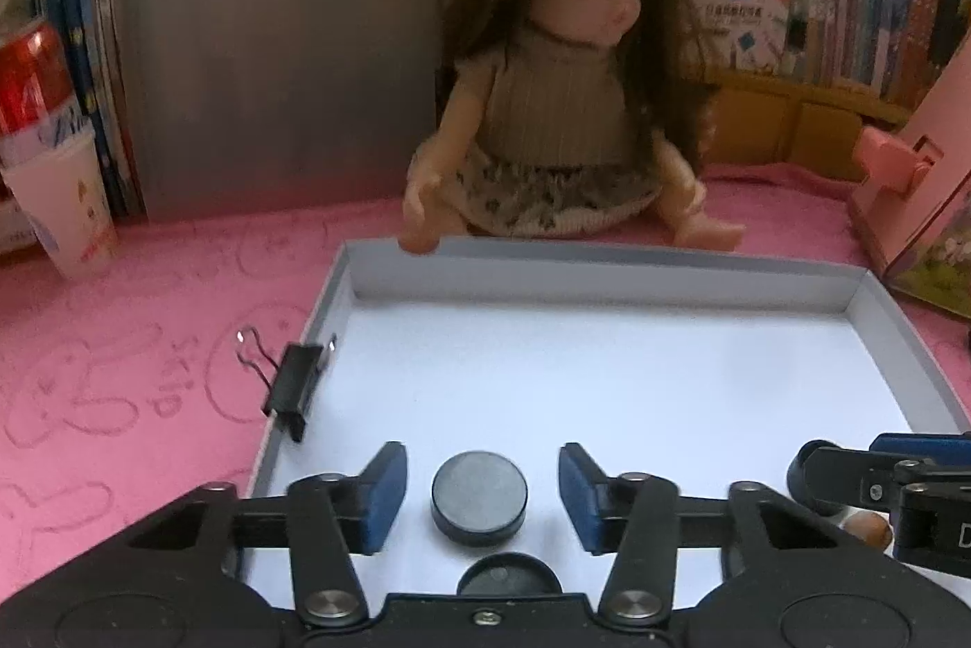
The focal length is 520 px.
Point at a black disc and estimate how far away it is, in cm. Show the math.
Pixel: (480, 497)
Opposite edges: (431, 497), (527, 501)
Apparent span = sqrt((527 - 431)**2 + (501 - 497)**2) = 96 px
Real span ~ 3.3 cm
Distance from the camera = focal length * real span / apparent span = 520 * 3.3 / 96 = 17.9 cm
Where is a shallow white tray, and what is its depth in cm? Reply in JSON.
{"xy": [600, 252], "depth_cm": 25.0}
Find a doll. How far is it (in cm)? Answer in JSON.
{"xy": [558, 107], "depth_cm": 28.5}
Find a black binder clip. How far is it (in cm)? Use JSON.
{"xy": [292, 381], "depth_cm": 17.7}
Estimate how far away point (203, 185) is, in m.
0.326
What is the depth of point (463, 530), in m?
0.163
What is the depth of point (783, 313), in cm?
26.3
